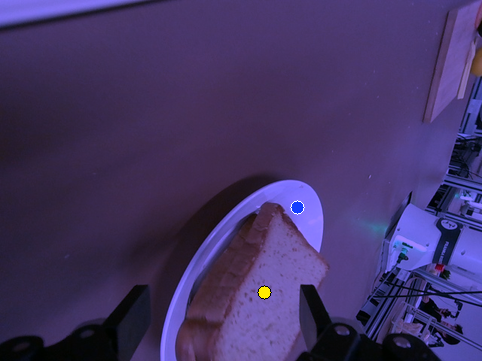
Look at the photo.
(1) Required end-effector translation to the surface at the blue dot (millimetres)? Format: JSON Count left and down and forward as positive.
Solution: {"left_mm": -67, "down_mm": -25, "forward_mm": 142}
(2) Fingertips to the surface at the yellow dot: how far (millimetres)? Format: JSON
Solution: {"answer_mm": 85}
